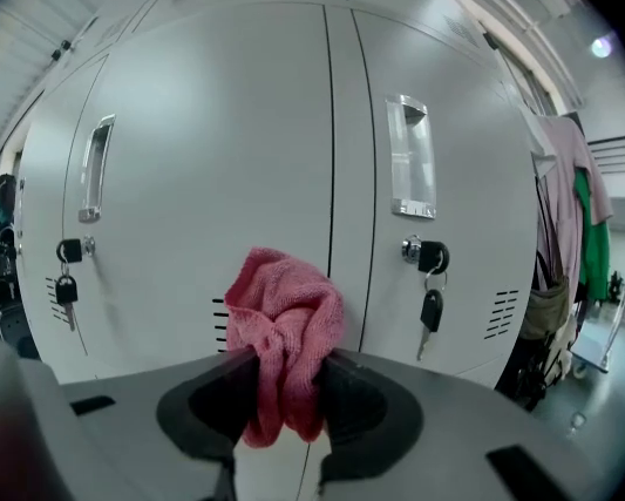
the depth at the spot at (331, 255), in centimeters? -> 12.3
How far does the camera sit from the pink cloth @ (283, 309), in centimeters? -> 9.8
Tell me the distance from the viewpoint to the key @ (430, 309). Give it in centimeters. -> 10.9
